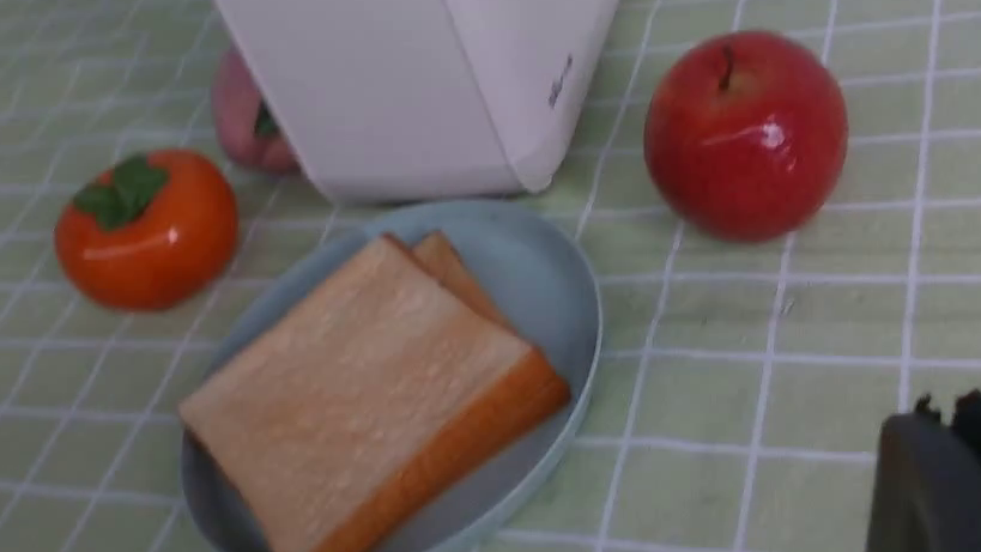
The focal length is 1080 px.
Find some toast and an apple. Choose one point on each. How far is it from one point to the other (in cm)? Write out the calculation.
Toast: at (388, 387), depth ~ 41.7 cm
Apple: at (745, 135), depth ~ 40.7 cm
Offset across the image ~ 16.6 cm
Depth offset = 41.7 - 40.7 = 1.0 cm
Distance = sqrt(offset across the image**2 + depth offset**2) = sqrt(16.6**2 + 1.0**2) = 16.6 cm
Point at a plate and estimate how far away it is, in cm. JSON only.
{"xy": [527, 264], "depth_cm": 48.6}
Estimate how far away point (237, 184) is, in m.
0.624
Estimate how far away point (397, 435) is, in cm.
39.8
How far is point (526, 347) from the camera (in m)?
0.405
